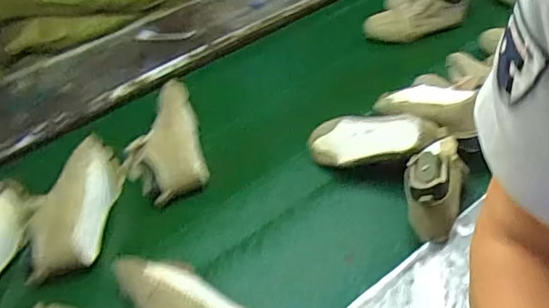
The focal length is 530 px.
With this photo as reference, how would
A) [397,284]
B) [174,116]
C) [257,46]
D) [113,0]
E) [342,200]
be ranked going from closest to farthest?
[397,284], [342,200], [174,116], [257,46], [113,0]

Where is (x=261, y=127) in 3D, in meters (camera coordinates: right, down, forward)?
(-0.027, -0.067, 1.369)

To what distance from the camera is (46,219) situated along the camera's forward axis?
1026 mm

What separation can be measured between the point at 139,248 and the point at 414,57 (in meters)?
0.808

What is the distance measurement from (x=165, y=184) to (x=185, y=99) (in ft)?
0.706

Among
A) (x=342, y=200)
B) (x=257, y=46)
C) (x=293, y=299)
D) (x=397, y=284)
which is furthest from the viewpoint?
(x=257, y=46)

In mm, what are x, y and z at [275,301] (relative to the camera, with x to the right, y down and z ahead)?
(7, 252, 929)

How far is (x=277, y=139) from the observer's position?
1383mm

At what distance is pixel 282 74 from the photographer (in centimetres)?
138.6

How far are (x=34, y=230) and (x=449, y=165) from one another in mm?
732

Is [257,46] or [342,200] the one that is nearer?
[342,200]

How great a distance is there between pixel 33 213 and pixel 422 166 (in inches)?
27.98

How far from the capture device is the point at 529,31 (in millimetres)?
229

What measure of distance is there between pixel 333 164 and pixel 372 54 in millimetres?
443

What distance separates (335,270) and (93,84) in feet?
2.592

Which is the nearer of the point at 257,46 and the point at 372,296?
the point at 372,296

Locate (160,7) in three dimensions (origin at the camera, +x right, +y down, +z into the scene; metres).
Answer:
(-0.408, -0.549, 2.061)

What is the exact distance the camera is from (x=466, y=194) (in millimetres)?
960

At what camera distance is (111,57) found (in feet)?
4.547

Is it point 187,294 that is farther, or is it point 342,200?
point 342,200

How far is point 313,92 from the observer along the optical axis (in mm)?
1390

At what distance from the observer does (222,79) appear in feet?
4.418

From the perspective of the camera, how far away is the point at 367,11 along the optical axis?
1.514 meters
